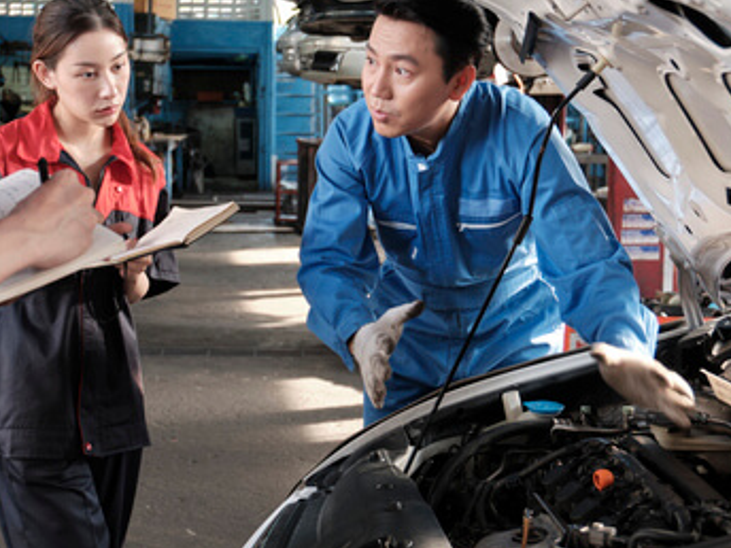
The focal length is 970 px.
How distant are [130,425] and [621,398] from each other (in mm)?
1066

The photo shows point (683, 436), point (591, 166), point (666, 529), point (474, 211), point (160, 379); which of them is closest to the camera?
point (666, 529)

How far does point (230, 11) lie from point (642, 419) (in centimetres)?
1595

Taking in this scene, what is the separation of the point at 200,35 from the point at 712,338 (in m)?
13.5

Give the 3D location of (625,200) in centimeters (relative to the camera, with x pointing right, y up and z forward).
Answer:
(149, 43, 575)

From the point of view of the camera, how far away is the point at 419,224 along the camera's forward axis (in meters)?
2.36

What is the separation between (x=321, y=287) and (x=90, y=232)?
3.82 feet

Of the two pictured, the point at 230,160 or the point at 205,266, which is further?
the point at 230,160

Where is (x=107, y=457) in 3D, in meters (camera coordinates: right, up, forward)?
(-0.56, -0.40, 2.08)

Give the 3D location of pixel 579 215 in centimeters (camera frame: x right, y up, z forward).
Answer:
(47, 13, 220)

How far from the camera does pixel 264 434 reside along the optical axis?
4.40 meters

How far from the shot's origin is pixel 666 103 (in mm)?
1644

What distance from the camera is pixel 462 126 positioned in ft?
7.71

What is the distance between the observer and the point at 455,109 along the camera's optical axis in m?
2.37

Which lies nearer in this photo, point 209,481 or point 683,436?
point 683,436

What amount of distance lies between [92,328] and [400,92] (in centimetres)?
84

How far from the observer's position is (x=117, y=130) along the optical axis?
2282mm

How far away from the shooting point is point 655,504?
5.46ft

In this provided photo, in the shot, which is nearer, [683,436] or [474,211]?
[683,436]

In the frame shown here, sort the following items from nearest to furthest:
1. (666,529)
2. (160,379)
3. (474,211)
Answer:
(666,529), (474,211), (160,379)

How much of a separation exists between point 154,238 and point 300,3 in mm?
5229

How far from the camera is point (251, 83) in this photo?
1607 centimetres

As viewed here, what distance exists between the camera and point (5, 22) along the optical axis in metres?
13.8
